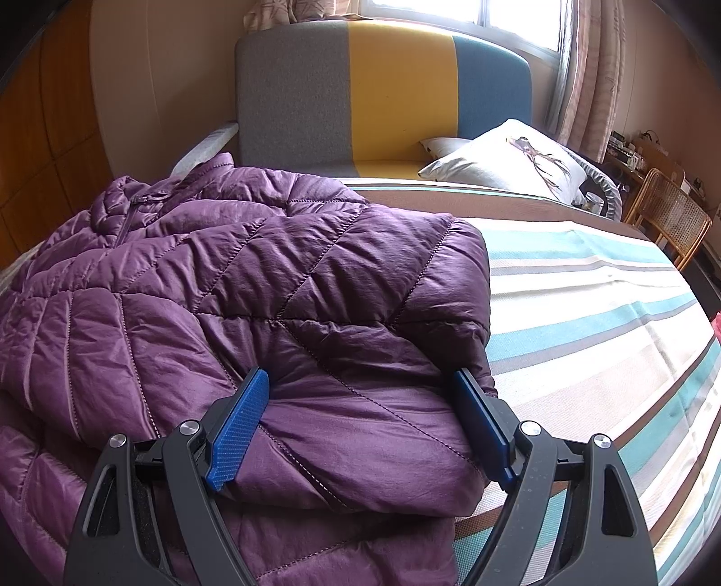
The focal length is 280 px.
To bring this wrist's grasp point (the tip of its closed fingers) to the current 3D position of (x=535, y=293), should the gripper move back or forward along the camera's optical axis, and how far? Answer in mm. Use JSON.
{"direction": "forward", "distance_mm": 51}

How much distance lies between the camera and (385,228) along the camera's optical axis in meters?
0.143

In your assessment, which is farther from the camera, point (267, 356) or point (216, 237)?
point (216, 237)

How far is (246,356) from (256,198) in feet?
0.451

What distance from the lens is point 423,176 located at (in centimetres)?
55.7

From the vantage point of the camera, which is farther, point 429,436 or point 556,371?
point 556,371

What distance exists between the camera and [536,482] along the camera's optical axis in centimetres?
4.7

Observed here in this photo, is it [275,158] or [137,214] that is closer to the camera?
[137,214]

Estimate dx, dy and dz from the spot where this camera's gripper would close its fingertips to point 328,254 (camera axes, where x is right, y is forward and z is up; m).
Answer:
(-0.015, 0.001, 0.057)

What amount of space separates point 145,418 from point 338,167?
0.862m

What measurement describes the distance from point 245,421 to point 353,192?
18.4cm

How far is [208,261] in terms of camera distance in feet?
0.449

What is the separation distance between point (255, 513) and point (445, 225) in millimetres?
166

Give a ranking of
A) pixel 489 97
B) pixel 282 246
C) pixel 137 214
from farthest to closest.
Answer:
1. pixel 489 97
2. pixel 137 214
3. pixel 282 246

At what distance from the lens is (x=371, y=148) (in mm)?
835

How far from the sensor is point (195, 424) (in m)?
0.068

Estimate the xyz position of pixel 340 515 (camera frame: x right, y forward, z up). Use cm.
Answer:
(-0.7, 8.0, -7.9)

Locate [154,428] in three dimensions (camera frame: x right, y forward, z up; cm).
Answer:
(-8.3, 8.1, -5.2)

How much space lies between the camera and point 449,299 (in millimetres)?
113

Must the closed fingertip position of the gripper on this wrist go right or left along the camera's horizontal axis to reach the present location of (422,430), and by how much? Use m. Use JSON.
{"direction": "right", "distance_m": 0.021}

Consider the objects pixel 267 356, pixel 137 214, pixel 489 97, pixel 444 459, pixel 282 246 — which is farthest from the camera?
pixel 489 97

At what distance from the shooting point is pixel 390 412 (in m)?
0.096

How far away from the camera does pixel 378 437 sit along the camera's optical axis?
8.7 centimetres

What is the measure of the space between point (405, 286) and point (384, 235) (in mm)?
33

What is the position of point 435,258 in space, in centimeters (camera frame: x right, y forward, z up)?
(3.6, 12.8, 2.0)

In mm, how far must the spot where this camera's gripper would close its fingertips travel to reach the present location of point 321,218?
88
